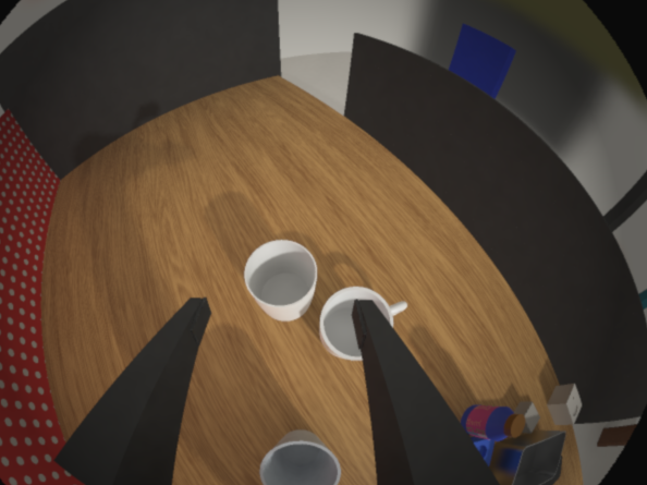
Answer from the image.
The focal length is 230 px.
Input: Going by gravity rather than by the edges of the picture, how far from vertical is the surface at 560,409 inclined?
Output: 1 deg
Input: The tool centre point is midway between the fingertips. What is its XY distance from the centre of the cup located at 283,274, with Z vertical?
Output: 7 cm
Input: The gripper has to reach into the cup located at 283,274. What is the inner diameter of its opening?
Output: 7 cm
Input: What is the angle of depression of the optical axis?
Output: 60 deg
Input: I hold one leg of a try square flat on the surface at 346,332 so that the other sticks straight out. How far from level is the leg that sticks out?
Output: 90 deg
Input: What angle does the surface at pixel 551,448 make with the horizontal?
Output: 90 deg
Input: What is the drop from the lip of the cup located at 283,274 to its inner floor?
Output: 8 cm
